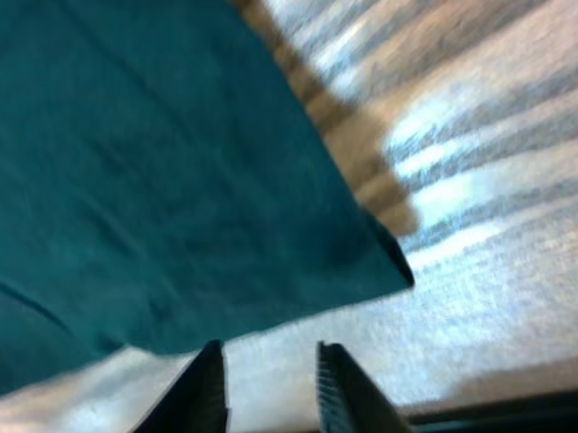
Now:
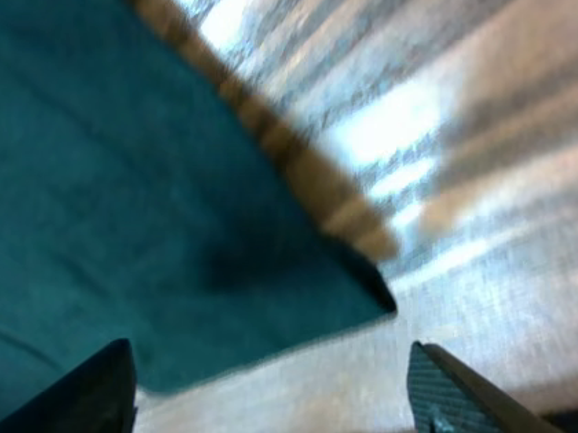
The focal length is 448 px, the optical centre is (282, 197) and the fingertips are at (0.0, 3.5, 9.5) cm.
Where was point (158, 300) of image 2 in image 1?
[184, 261]
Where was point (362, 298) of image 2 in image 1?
[388, 270]
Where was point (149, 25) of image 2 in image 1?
out of view
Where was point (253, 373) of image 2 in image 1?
[257, 342]
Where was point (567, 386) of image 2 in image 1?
[558, 369]
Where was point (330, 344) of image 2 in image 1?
[339, 316]
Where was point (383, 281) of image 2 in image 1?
[402, 254]
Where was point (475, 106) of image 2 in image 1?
[514, 88]
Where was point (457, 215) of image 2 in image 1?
[480, 193]
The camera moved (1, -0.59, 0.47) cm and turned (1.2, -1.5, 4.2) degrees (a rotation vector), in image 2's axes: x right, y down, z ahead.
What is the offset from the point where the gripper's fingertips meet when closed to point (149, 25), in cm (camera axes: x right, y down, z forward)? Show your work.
Same point in image 1: out of view, so can't triangulate
Estimated depth ≈ 7.6 cm
Right of the camera = (x - centre x) · depth / focal length = (149 - 282) · 7.6 / 448 = -2.3 cm
Down from the camera = (y - centre y) · depth / focal length = (25 - 197) · 7.6 / 448 = -2.9 cm
Offset = (right, down, depth) - fingertips = (-2.3, -2.9, 7.6) - (0.0, 3.5, 9.5) = (-2.3, -6.4, -1.9) cm
Between the fingers? no
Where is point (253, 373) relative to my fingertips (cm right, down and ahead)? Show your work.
Same point in image 1: (257, 342)
Lens distortion: small
Corrected for the turn = (257, 342) rotated by (-1.2, 1.5, -4.2) degrees = (280, 353)
Parallax in x = 280 - 253 = 27 px
Pixels from centre = 280 - 282 = -2 px
Depth = (focal length · move right - pixels from centre · move ahead) / parallax = (448 · 1 - (-2) · 0.47) / 27 = (448 - (-0.94)) / 27 = 448.94 / 27 = 16.6 cm
Right of the camera = (x - centre x) · depth / focal length = (253 - 282) · 16.6 / 448 = -1.1 cm
Down from the camera = (y - centre y) · depth / focal length = (373 - 197) · 16.6 / 448 = 6.5 cm
Offset = (right, down, depth) - fingertips = (-1.1, 6.5, 16.6) - (0.0, 3.5, 9.5) = (-1.1, 3.0, 7.1) cm
Between the fingers? no
